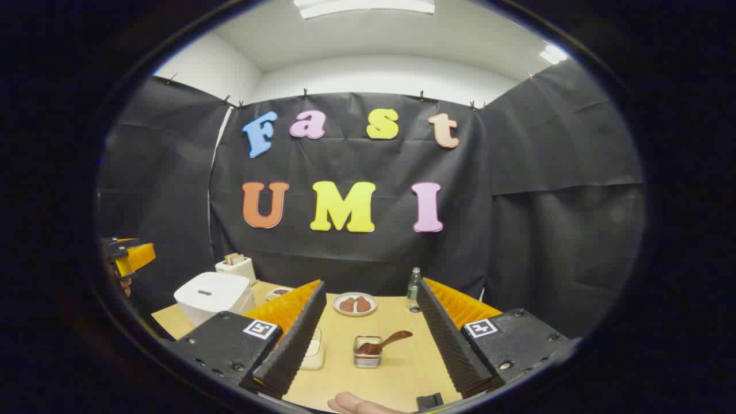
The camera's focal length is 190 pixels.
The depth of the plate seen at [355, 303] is 0.733 m.
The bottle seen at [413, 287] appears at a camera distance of 0.695 m.
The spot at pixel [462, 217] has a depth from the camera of 0.941 m.
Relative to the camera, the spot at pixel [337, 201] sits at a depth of 0.989 m.
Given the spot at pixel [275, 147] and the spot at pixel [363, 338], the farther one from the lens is the spot at pixel [275, 147].
